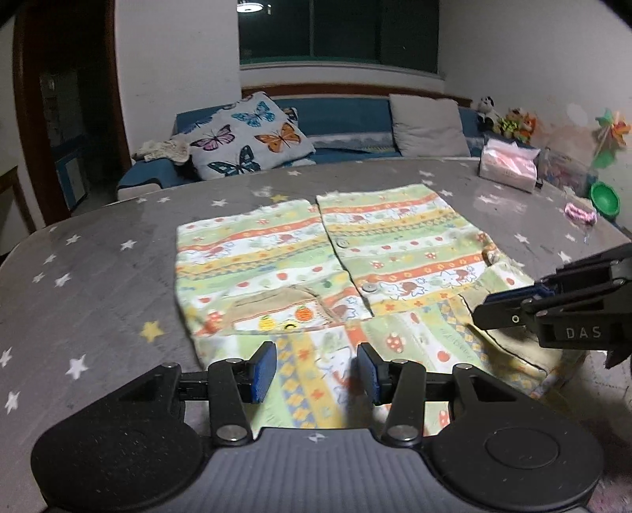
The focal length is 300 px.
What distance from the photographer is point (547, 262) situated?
274 millimetres

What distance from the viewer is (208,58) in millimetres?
1334

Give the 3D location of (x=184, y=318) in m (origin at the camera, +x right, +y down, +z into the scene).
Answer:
(-0.106, 0.033, 0.215)

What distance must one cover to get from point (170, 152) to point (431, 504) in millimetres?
1515

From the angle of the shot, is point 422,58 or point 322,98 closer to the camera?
point 322,98

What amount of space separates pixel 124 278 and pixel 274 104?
1.515m

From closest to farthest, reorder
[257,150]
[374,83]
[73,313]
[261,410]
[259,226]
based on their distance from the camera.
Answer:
[261,410] → [73,313] → [259,226] → [257,150] → [374,83]

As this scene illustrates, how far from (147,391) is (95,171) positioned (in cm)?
373.5

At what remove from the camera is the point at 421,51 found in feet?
7.228

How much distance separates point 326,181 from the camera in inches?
17.45

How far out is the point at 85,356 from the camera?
17.6 centimetres

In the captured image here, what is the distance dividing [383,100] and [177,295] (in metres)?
1.994

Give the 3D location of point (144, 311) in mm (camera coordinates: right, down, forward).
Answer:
(-149, 29, 220)

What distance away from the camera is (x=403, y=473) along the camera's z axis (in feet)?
0.151

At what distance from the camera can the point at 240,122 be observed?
1.329 metres

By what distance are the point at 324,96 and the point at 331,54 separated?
0.850m

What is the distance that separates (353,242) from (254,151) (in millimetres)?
1223

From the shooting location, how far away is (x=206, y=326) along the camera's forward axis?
0.653 ft

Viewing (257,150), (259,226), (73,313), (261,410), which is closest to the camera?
(261,410)

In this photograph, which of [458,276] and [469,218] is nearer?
[458,276]

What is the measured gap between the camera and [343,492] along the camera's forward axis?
42 millimetres

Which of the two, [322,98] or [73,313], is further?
[322,98]

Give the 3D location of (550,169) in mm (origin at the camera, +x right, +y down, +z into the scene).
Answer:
(1557, -725, 1406)
